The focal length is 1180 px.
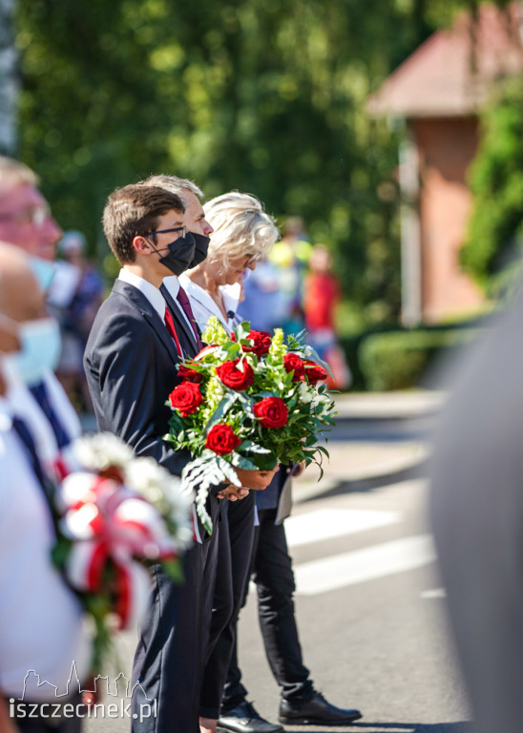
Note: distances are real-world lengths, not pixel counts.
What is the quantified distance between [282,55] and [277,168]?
2122 mm

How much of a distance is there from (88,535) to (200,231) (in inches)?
86.3

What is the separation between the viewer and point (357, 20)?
744 inches

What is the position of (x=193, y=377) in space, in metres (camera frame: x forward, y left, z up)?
(3.77, 0.22, -0.04)

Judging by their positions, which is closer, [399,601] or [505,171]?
[399,601]

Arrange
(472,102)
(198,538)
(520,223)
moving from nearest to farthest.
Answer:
(198,538) < (472,102) < (520,223)

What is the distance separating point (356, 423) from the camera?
1554cm

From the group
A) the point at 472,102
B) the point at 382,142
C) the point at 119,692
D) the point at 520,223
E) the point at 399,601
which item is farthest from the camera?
the point at 520,223

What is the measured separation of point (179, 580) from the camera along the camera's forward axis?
8.36 feet

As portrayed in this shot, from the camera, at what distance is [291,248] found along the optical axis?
14.4 m

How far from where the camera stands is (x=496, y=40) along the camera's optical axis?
64.9 feet

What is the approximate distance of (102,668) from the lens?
2367mm

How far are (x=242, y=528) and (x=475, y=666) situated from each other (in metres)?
3.18

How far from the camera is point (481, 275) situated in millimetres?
32625

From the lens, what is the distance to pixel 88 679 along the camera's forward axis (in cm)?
243

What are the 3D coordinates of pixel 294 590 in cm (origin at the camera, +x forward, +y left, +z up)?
(525, -15, -99)

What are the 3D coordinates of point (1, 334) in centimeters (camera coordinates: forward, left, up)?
(235, 52, 6)

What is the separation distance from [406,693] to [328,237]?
768 inches

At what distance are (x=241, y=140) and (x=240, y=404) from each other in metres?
18.8

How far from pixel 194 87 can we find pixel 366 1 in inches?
215

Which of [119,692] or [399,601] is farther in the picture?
[399,601]

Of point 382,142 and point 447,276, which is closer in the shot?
point 382,142

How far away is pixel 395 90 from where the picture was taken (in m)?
34.9
